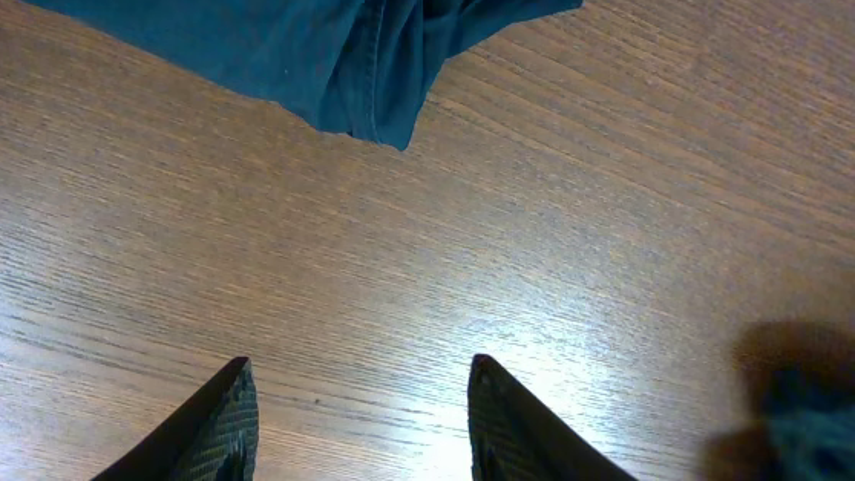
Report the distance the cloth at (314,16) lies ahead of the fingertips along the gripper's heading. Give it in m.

0.089

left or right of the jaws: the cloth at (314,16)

left

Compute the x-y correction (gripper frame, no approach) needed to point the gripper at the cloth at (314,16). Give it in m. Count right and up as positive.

(-0.015, 0.058)

